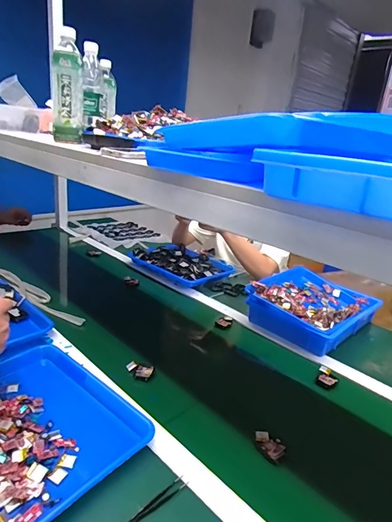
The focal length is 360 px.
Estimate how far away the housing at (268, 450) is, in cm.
58.7
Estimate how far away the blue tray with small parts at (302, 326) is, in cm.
102.0
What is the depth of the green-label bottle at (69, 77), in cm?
76.4
